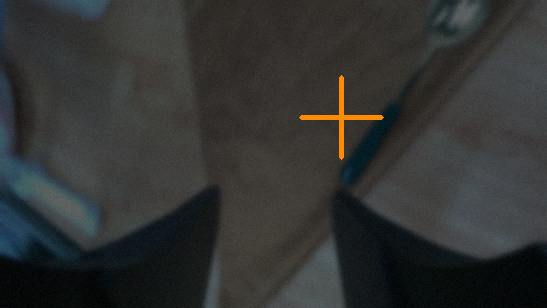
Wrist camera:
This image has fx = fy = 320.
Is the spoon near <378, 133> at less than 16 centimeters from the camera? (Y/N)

N

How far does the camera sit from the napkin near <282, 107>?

about 31.3 centimeters

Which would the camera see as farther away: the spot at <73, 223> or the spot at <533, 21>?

the spot at <73, 223>

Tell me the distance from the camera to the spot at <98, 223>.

about 47.2 centimeters

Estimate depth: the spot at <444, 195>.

about 25.8 centimeters

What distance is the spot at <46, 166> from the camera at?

about 52.1 centimeters

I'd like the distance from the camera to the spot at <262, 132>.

about 32.7 centimeters

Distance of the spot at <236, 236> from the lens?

about 36.1 centimeters

